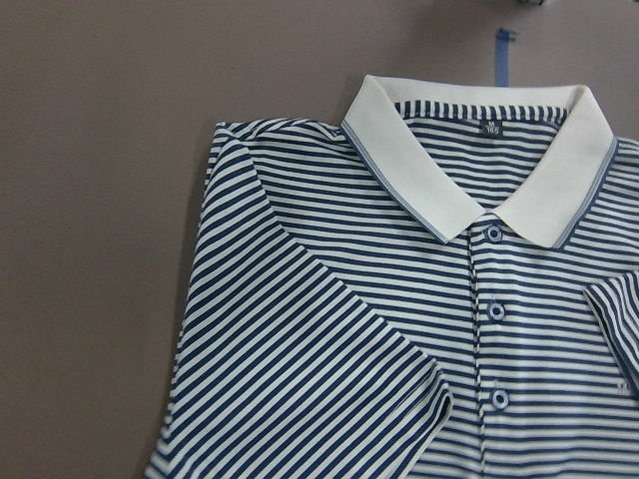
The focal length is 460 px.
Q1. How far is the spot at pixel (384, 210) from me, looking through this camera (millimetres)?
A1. 290 millimetres

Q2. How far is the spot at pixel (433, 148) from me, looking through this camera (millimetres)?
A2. 307 millimetres

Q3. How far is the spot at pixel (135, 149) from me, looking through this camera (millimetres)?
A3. 280 millimetres

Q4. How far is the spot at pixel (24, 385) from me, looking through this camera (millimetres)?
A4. 235 millimetres

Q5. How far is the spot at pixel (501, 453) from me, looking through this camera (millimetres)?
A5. 251 millimetres

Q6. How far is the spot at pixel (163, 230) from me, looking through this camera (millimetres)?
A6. 268 millimetres

